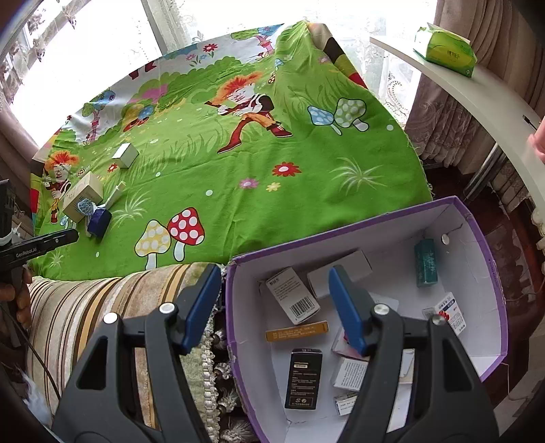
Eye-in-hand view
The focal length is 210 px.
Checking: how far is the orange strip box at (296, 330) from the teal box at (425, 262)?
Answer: ~8.2 inches
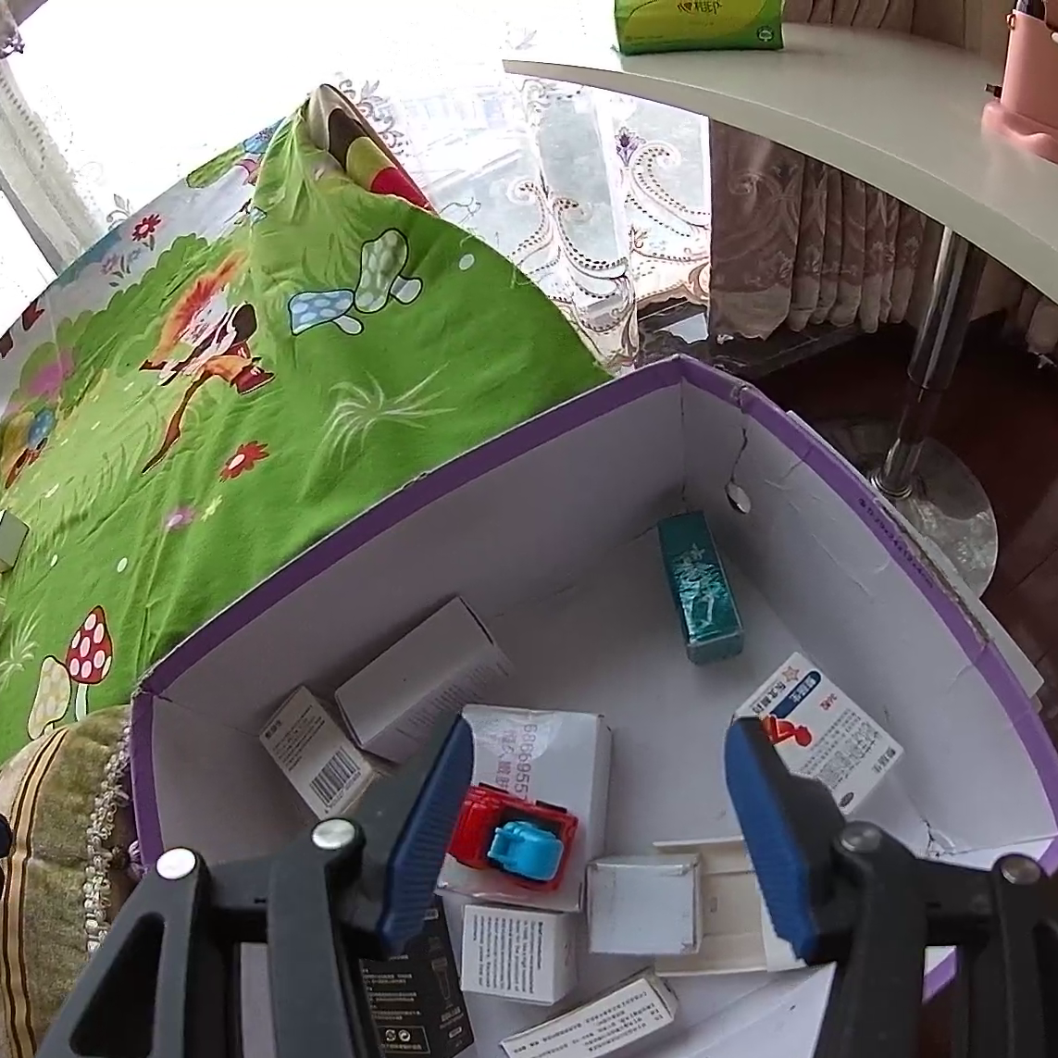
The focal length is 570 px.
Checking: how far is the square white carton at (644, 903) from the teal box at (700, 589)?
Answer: ~5.7 inches
